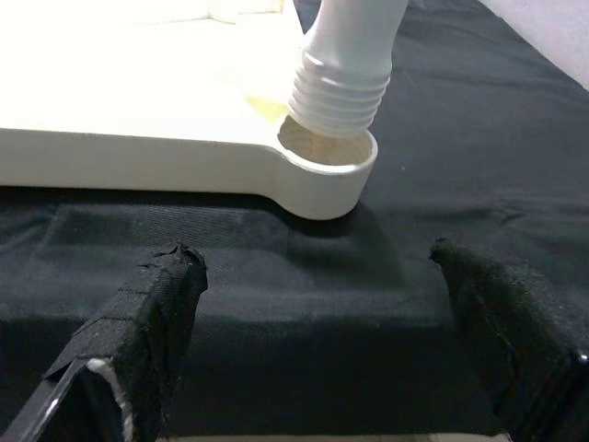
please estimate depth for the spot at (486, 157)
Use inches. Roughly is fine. 12
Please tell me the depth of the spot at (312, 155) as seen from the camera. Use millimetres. 209
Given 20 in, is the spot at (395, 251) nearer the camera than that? yes
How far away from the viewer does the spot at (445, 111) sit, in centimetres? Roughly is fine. 34
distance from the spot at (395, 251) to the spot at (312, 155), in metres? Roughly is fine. 0.07
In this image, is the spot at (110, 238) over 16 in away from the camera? no
